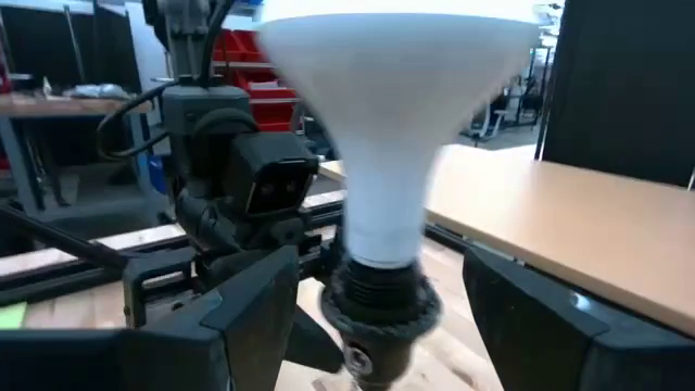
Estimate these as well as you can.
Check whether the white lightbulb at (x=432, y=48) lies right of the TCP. Yes.
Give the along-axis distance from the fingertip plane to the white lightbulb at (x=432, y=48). That'd be 0.005 m.
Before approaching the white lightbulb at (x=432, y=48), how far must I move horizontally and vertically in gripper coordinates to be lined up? The gripper should go 0.012 m to the right and 0.060 m up.
